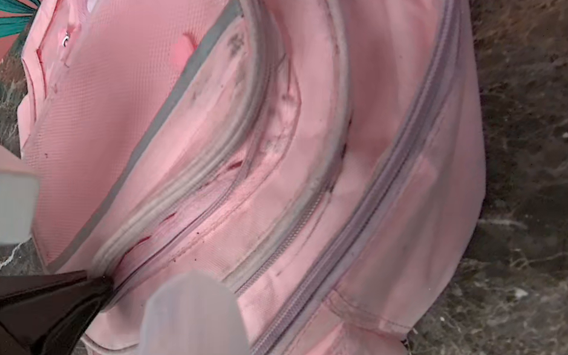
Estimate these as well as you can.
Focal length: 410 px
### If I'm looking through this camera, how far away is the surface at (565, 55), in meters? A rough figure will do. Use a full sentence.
The range from the camera to the surface at (565, 55) is 0.21 meters.

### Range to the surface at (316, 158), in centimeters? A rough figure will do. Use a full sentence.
The surface at (316, 158) has a depth from the camera of 18 centimeters.

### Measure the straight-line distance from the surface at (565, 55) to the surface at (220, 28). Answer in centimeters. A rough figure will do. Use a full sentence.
distance from the surface at (565, 55) to the surface at (220, 28) is roughly 14 centimeters

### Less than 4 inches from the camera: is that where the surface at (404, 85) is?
No

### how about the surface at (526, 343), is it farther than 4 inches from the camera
Yes

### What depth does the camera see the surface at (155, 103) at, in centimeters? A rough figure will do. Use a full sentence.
The surface at (155, 103) sits 22 centimeters from the camera.

